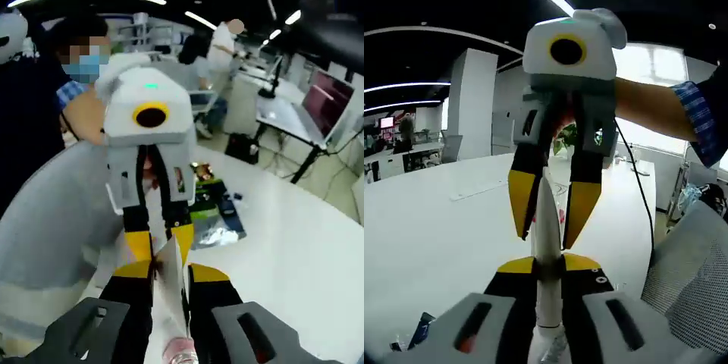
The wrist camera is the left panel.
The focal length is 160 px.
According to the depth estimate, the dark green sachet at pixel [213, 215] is 327 millimeters from the camera.
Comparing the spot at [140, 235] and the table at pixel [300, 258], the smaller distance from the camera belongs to the spot at [140, 235].
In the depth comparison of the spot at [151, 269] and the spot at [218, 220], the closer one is the spot at [151, 269].
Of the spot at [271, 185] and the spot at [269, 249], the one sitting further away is the spot at [271, 185].
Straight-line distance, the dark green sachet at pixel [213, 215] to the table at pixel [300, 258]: 249 millimeters.
